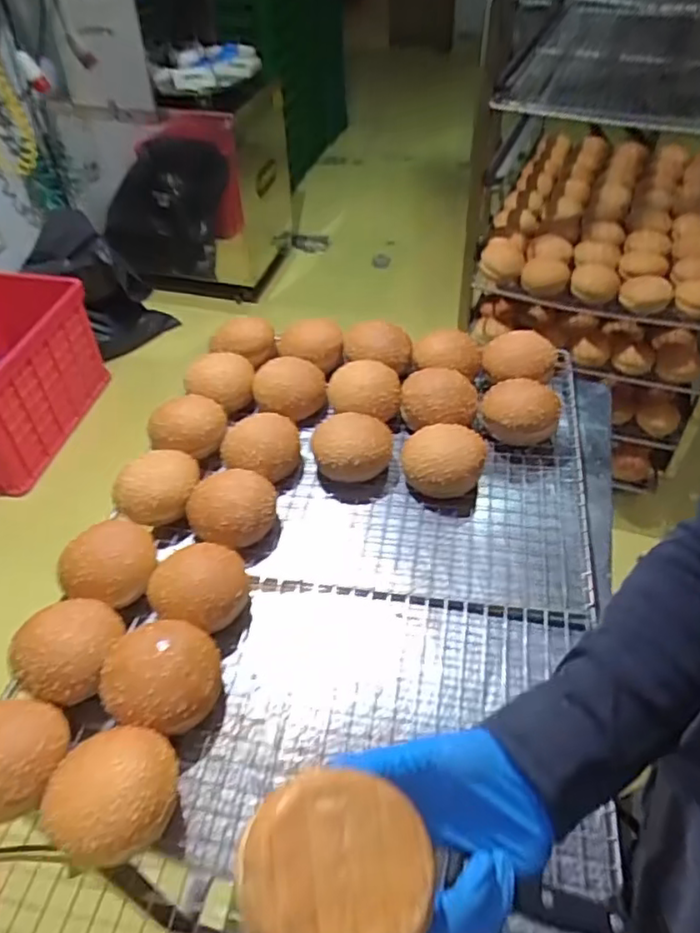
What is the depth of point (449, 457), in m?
0.72
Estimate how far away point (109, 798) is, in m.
0.47
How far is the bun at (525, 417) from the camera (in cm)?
79.0
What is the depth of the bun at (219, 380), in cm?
83.9
